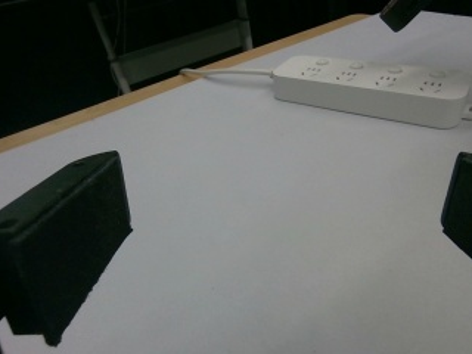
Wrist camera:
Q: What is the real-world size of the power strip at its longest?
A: That's around 19.5 cm.
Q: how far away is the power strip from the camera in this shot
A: Roughly 29.8 cm from the viewpoint.
